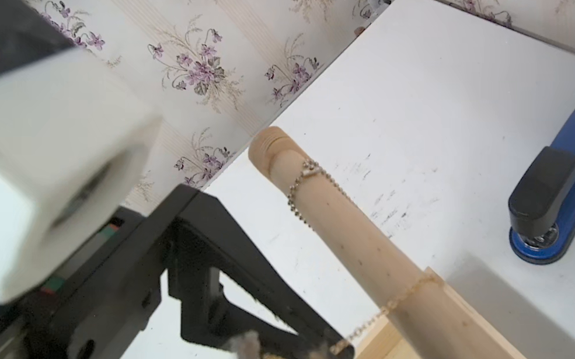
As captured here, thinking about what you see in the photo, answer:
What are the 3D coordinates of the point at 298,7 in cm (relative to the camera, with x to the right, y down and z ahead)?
(1.7, -27.4, 64.9)

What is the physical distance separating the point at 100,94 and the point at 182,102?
62.8 centimetres

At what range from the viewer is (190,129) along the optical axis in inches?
27.43

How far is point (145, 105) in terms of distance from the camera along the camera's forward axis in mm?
71

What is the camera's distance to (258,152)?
0.633ft

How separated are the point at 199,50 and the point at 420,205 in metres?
0.42

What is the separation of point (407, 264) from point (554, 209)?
233mm

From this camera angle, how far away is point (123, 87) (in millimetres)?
70

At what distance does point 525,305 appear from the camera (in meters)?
0.32

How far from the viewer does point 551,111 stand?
1.256ft

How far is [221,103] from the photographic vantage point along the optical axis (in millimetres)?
691

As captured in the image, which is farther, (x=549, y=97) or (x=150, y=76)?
(x=150, y=76)

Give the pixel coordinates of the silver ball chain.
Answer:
(306,172)

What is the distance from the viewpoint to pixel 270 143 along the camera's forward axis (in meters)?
0.19

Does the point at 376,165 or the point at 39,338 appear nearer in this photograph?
the point at 39,338

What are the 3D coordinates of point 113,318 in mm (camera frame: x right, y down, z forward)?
(-54, 40, 124)

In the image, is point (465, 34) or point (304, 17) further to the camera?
point (304, 17)

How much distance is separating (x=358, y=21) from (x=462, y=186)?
40.7 cm
